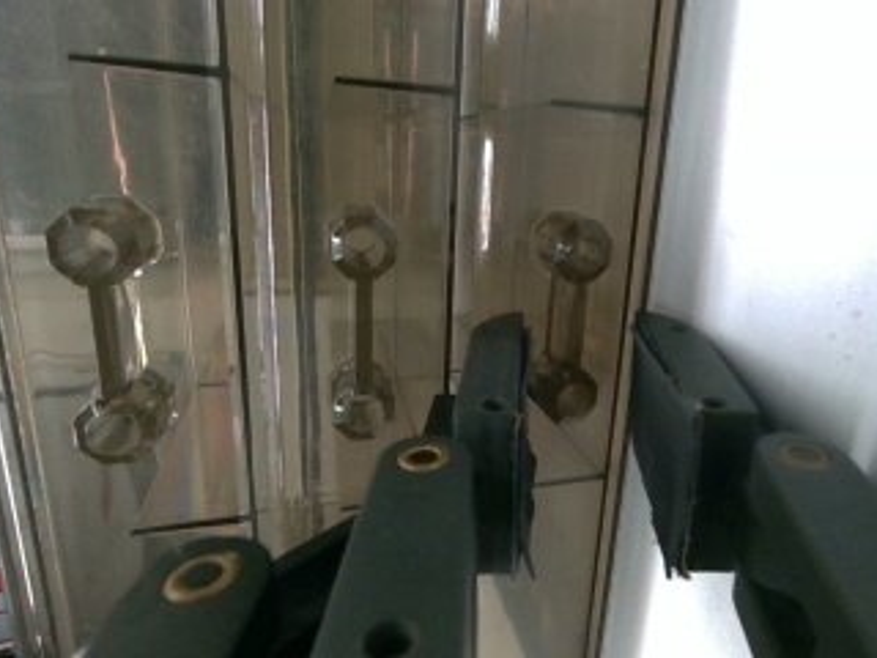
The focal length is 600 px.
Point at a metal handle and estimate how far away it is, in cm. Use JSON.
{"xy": [105, 239], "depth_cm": 6.8}
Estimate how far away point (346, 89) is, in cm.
8.4
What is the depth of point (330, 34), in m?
0.081
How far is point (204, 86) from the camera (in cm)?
7.8
